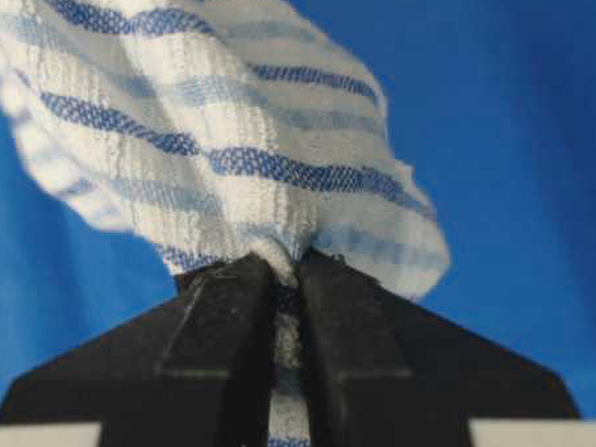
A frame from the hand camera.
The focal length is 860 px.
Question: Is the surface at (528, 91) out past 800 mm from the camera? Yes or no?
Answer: No.

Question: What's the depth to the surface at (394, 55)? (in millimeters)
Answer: 365 mm.

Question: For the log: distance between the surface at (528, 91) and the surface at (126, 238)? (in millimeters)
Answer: 179 mm.

